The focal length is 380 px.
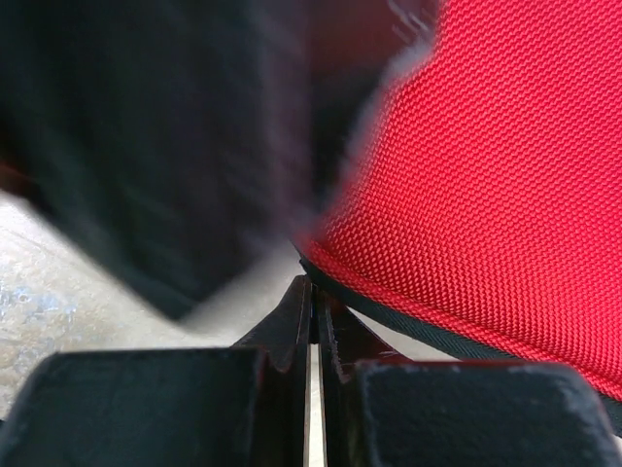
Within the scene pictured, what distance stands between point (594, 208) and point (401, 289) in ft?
0.251

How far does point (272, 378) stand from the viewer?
4.3 cm

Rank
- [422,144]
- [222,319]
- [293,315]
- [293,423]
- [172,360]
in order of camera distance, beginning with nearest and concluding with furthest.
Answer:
[172,360], [293,423], [293,315], [422,144], [222,319]

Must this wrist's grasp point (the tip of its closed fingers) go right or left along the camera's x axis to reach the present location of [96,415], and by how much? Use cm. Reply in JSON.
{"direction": "left", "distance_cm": 1.7}

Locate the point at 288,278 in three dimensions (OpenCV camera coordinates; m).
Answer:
(-0.016, 0.020, 0.197)

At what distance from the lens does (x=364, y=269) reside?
0.119 meters

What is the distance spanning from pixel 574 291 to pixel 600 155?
0.048m

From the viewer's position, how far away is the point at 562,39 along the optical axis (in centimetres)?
12.6

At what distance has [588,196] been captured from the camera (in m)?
0.132

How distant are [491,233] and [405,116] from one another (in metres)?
0.048

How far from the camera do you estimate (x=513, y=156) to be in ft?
0.407

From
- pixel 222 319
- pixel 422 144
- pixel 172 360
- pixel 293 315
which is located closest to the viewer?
pixel 172 360

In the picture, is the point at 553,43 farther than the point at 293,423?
Yes

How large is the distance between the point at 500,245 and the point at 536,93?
2.04 inches

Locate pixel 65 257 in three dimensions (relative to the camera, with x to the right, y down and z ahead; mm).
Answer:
(-124, 9, 185)

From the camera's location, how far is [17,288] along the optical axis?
0.187 m

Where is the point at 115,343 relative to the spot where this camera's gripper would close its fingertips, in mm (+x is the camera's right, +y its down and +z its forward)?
(-104, 36, 47)

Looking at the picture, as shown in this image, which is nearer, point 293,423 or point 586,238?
point 293,423

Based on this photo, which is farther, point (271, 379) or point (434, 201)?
point (434, 201)

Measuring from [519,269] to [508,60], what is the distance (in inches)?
2.68

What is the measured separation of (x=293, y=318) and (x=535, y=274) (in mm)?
84

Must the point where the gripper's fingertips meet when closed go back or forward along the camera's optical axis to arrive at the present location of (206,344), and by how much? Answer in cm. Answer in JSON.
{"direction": "forward", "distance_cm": 5.1}

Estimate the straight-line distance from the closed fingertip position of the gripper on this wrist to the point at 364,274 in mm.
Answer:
35

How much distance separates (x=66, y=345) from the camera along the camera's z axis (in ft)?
0.638

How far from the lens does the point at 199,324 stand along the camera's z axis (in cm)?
19.8

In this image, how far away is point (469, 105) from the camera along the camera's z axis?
0.118 meters

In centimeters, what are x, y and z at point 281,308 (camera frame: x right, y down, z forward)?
(-1.0, 1.9, 10.5)
